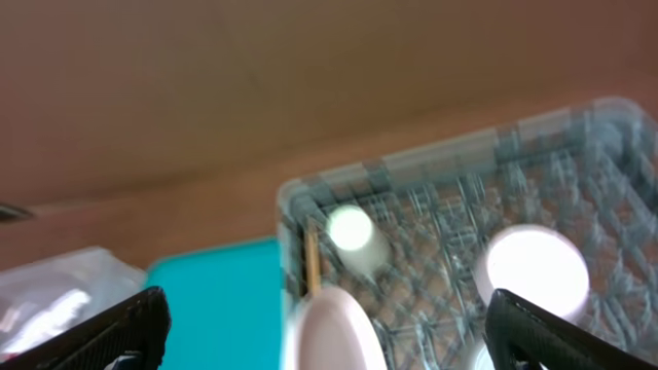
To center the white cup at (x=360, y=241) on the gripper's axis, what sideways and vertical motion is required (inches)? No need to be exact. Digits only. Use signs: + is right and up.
[2, -7]
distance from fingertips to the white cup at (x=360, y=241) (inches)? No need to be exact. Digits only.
13
